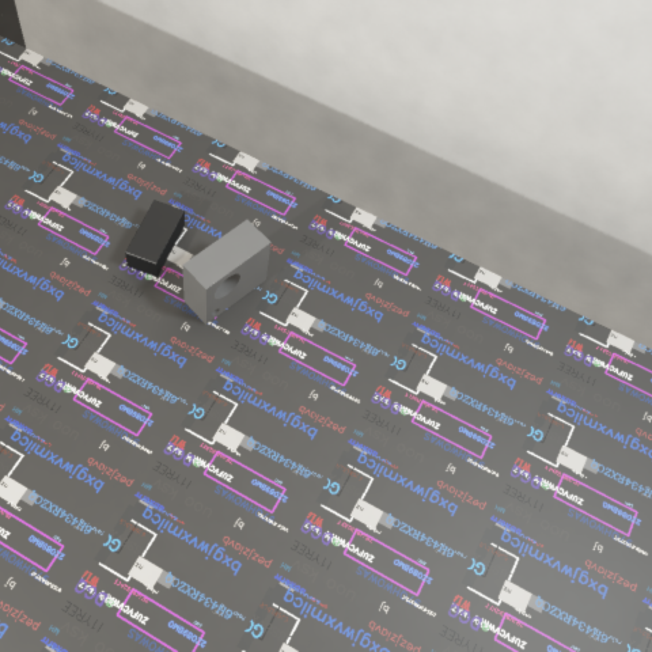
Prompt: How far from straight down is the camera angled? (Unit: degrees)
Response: 28°.

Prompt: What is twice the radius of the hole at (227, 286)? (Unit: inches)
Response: 1.7 inches.

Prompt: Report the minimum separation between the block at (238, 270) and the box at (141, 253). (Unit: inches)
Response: 2.0 inches.

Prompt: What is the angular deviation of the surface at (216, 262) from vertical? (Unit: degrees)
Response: 90°.

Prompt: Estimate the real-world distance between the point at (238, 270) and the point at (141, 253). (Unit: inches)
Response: 5.6 inches.

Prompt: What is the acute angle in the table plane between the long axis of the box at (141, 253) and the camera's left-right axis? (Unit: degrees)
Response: 71°.

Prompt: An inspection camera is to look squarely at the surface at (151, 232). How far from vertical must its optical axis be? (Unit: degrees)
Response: 0°.

